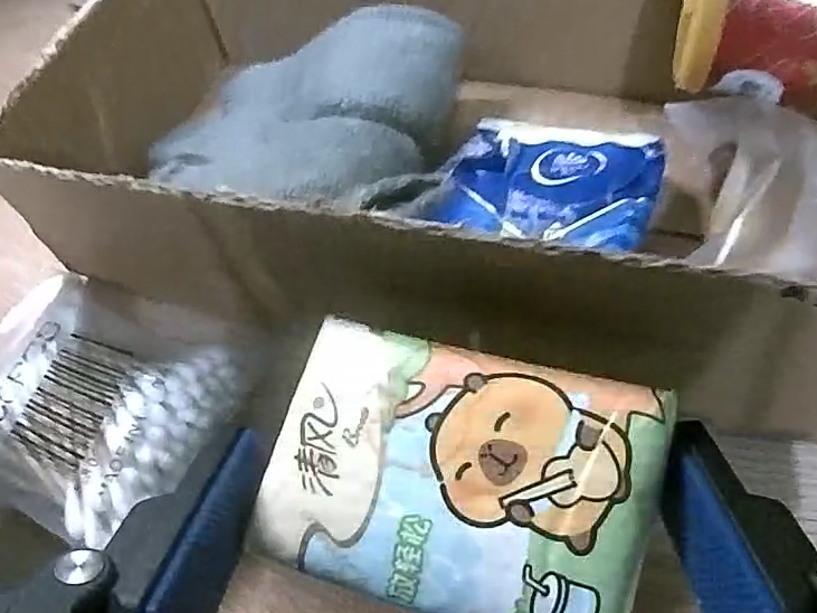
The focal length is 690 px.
Operator: What's the span of the cartoon bear along its longest direction? Reply in plain English.
Robot: Maybe 0.032 meters.
Operator: For this photo, is the cartoon bear or the blue packet closer to the camera? Reply in plain English.
Robot: Looks like the cartoon bear.
